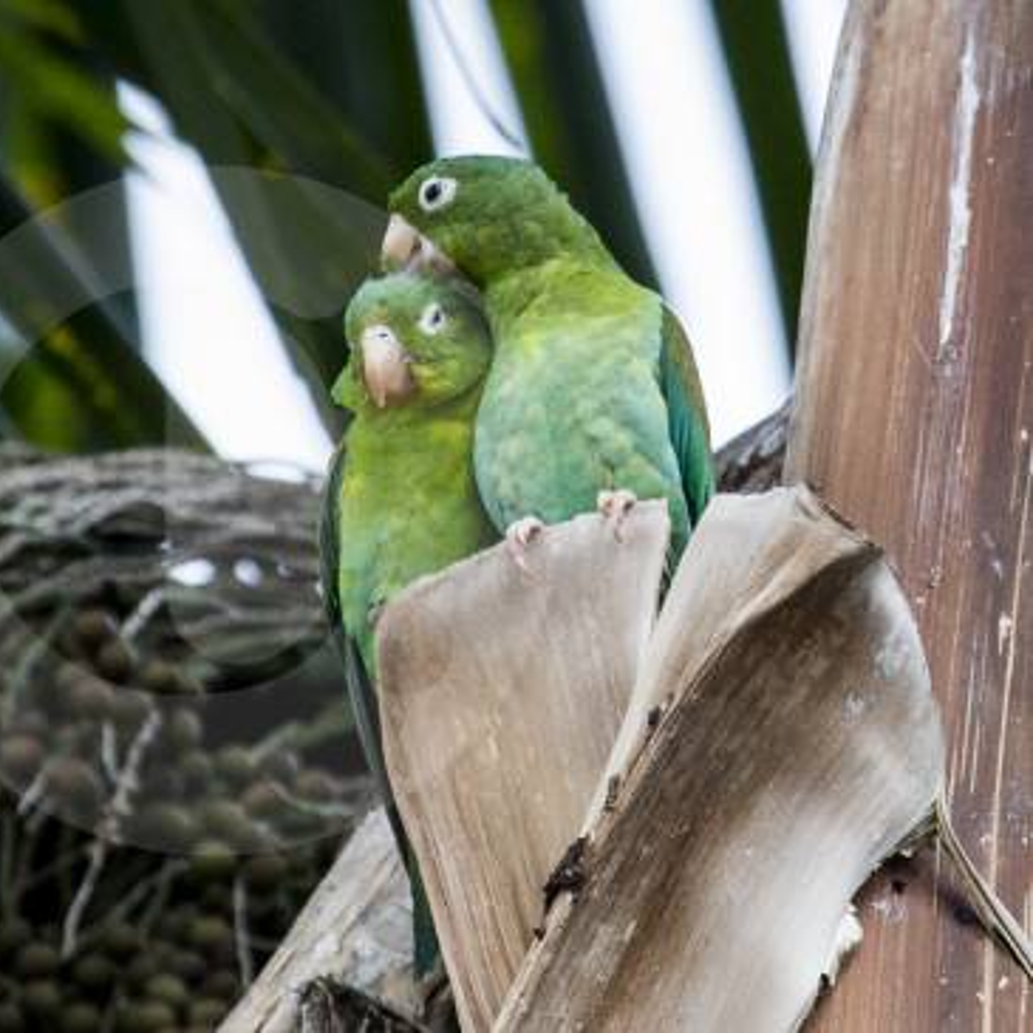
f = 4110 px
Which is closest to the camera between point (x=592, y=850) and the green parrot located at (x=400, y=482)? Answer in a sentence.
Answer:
Looking at point (x=592, y=850) and the green parrot located at (x=400, y=482), the camera sits closer to point (x=592, y=850).
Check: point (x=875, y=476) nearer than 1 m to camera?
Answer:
Yes.
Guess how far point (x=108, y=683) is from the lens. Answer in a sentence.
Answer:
The distance between the camera and point (x=108, y=683) comes out to 1.191 m.
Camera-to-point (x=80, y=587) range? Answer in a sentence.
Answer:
Relative to the camera, point (x=80, y=587) sits at a depth of 1.213 m.
